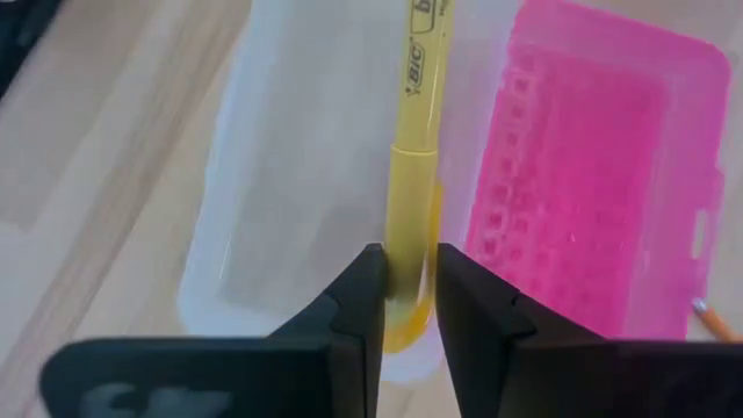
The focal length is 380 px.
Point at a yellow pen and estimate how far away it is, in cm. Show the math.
Position in the image: (415, 174)
Opposite edges: (389, 174), (437, 177)
Span in pixels = sqrt((437 - 389)^2 + (177 - 174)^2) = 48 px
Physical span ≈ 1.2 cm
Distance from the camera = focal length * physical span / span in pixels = 380 * 1.2 / 48 = 9.5 cm
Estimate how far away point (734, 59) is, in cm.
24.5
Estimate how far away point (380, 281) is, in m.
0.089
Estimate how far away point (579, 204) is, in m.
0.227
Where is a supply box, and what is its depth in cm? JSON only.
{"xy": [350, 209], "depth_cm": 21.4}
